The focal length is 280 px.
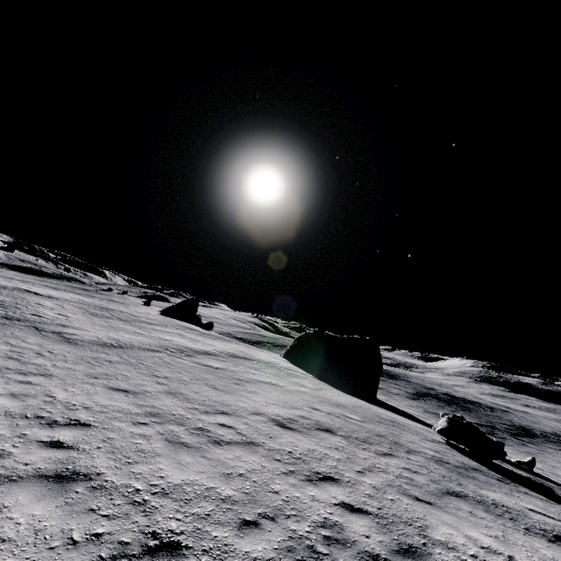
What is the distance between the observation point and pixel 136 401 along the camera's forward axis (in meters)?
8.59

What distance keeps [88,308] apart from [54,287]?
2712 centimetres

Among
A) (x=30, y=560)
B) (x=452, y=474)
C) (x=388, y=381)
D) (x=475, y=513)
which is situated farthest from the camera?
(x=388, y=381)

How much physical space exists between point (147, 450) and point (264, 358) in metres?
22.8

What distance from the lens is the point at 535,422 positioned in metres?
70.1

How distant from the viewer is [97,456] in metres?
5.31

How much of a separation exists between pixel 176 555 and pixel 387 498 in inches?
192

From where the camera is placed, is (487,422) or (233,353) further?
(487,422)

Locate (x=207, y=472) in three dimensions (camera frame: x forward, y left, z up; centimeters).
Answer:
(565, 147, -386)

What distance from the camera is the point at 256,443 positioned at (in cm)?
758

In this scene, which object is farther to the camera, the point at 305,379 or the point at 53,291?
the point at 53,291

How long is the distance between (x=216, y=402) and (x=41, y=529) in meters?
7.00

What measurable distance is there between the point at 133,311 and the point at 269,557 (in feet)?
149

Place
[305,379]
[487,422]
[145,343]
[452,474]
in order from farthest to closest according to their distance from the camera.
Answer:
[487,422] > [305,379] > [145,343] > [452,474]

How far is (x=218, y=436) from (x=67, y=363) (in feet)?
25.0

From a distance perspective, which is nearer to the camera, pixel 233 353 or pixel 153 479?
pixel 153 479

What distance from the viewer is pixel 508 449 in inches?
1631

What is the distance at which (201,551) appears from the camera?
3691 mm

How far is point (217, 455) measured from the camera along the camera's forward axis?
6453 mm

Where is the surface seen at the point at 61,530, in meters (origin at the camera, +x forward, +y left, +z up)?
(3.53, 2.75, -3.15)

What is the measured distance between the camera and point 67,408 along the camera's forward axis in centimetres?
708

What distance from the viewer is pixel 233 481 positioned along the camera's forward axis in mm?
5523

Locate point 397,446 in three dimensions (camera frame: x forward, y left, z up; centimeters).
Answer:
(1073, -447, -635)
